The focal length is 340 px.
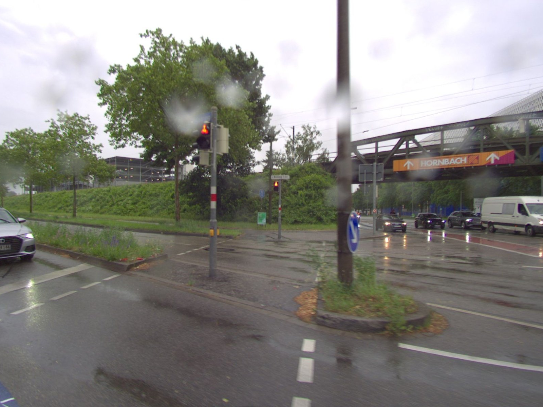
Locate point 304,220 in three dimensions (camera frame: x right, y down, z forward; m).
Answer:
(2.77, 1.42, 28.96)

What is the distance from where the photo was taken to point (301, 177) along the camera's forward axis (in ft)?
120

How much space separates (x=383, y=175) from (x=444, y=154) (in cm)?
1133

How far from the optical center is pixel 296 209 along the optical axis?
3078 cm

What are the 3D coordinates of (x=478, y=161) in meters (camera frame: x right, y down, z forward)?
(16.56, -3.27, 28.40)

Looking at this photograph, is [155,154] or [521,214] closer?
[521,214]

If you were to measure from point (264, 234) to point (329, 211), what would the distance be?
1089cm

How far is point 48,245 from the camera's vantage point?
1075cm

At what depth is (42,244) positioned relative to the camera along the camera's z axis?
11.3 meters

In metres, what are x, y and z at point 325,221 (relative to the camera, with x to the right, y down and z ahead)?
(4.51, 1.52, 28.84)

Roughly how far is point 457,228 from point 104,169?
36.3 meters

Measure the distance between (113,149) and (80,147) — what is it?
13246mm

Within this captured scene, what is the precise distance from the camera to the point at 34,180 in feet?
132

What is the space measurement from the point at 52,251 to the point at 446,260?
12.5 metres

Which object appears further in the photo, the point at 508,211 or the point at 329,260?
the point at 508,211

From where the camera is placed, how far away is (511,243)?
963 inches

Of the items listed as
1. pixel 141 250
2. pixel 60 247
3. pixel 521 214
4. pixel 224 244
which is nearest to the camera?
pixel 141 250

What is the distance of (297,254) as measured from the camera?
38.5 feet

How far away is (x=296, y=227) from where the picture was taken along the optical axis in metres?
25.9

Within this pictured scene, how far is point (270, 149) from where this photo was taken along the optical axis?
95.0 feet

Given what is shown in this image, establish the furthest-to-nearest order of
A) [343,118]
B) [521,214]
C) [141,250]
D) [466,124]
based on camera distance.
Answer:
[466,124]
[521,214]
[141,250]
[343,118]

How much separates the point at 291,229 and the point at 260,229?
2230mm

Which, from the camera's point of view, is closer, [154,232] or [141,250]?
[141,250]
